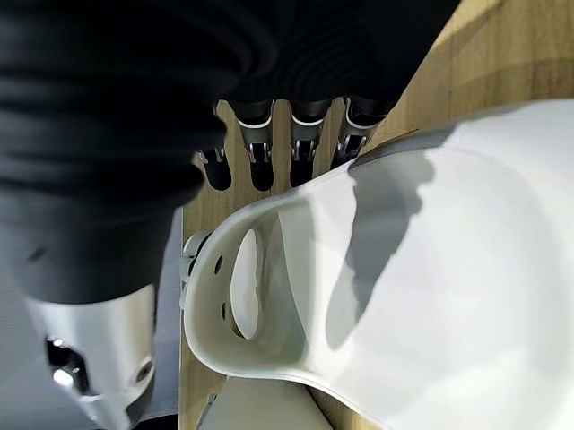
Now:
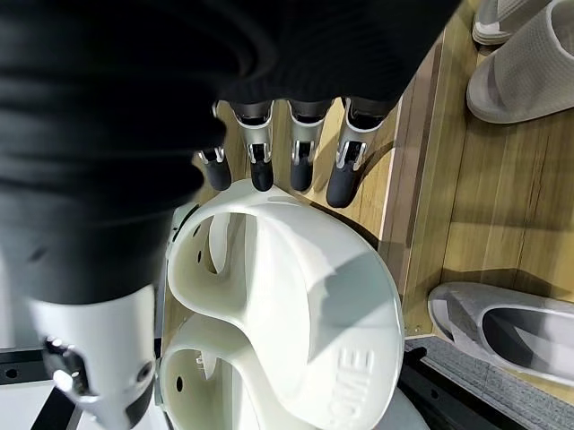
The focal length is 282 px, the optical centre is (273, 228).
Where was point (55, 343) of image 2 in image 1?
on the gripper
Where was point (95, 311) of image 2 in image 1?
on the gripper
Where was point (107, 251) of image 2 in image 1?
on the gripper
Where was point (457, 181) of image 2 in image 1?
hidden
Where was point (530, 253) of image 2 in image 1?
out of view
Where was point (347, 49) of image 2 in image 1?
on the gripper
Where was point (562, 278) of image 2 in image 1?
out of view
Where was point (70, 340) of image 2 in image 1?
on the gripper
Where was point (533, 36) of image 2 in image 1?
out of view
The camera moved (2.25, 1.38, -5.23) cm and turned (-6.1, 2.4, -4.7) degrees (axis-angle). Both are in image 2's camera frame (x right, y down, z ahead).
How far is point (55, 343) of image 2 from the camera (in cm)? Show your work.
Same point in image 1: it moves with the camera, so can't triangulate
Depth by eye ≈ 6.6 cm
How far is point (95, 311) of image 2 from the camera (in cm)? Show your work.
Same point in image 1: it moves with the camera, so can't triangulate
Depth by eye ≈ 6.5 cm
